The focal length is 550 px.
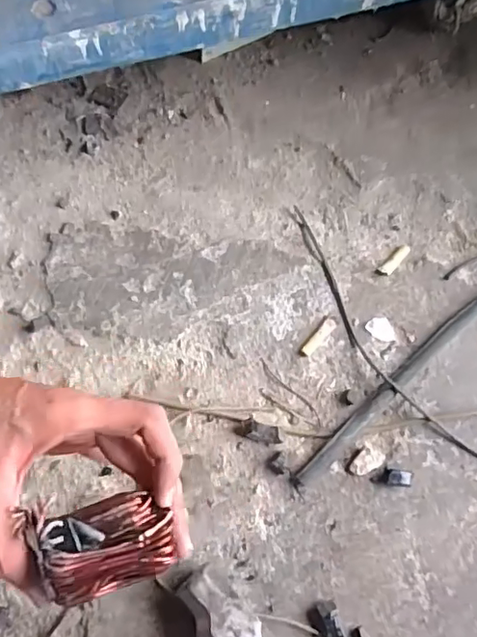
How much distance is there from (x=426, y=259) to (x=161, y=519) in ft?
1.247

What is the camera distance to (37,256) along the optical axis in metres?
0.510

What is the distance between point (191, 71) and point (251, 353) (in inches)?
12.14

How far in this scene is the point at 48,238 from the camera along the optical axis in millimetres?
516

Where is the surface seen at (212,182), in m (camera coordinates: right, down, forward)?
(-0.026, -0.136, 0.553)

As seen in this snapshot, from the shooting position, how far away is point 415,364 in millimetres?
493

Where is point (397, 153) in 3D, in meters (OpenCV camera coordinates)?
(0.162, -0.168, 0.568)

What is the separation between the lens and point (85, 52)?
0.438 meters

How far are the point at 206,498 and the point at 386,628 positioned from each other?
0.568 feet

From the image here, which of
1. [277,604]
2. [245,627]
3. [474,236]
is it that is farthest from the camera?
[474,236]

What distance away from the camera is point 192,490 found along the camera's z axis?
0.458 meters

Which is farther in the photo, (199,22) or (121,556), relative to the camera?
(199,22)

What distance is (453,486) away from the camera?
0.469 meters

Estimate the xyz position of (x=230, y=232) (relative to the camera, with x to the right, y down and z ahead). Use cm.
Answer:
(-0.8, -8.3, 53.1)

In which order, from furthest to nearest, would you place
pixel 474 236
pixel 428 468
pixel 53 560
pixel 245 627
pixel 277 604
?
pixel 474 236 > pixel 428 468 > pixel 277 604 > pixel 245 627 > pixel 53 560

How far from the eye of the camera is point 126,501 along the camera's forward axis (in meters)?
0.274

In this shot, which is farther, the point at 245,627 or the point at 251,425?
the point at 251,425

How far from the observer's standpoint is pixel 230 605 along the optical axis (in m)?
0.394

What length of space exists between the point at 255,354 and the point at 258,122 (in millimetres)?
248

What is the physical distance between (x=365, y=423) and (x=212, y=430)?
132 mm

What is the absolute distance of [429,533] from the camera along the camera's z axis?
456 millimetres

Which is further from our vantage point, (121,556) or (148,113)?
(148,113)

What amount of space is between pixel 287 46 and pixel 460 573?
535 millimetres
